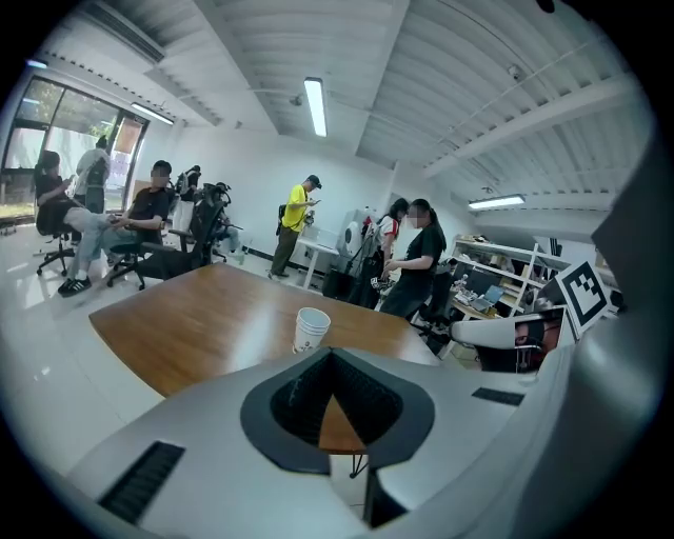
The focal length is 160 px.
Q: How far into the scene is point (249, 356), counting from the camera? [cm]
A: approx. 29.9 centimetres
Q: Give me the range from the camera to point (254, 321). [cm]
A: approx. 41.5 centimetres
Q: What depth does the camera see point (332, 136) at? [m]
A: approx. 2.670 metres
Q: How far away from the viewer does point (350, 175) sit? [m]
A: approx. 3.032 metres
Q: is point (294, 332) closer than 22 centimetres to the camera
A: nope
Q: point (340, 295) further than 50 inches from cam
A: yep
